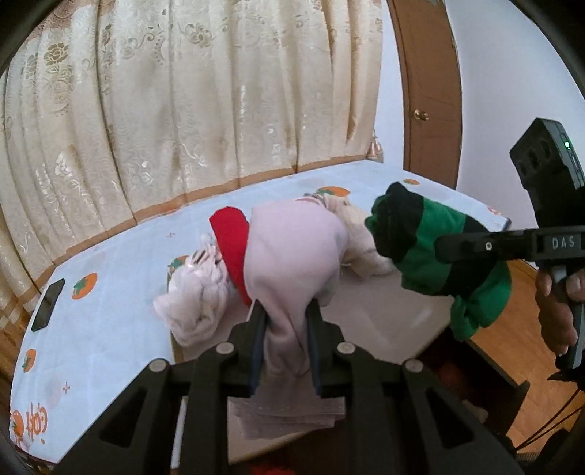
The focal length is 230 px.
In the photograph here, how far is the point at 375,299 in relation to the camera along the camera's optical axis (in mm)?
253

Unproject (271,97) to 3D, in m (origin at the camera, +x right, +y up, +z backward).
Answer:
(-0.041, 0.424, -0.518)

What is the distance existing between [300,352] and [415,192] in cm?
55.7

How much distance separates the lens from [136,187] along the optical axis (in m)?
0.475

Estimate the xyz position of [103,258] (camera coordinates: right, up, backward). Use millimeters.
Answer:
(-443, -21, -409)

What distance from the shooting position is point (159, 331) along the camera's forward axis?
9.43 inches

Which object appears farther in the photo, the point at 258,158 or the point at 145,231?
the point at 258,158

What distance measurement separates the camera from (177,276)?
23.8cm

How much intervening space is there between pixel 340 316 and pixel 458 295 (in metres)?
0.137

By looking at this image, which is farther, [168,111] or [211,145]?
[211,145]

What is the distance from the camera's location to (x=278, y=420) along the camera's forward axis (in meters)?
0.103

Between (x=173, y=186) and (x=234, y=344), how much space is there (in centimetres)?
57.4

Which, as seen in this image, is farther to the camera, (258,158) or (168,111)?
(258,158)

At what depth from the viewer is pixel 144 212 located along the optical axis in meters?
0.525

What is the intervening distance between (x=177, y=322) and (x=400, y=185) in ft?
0.758

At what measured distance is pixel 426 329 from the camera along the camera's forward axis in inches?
7.94

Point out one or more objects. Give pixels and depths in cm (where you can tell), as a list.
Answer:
- green-and-black underwear (421, 241): 12.8 cm
- bed (110, 329): 23.8 cm
- phone (48, 305)
- drawer (486, 373)
- pale board (373, 314): 23.5 cm
- door (431, 91): 83.5 cm

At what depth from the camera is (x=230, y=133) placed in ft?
1.776
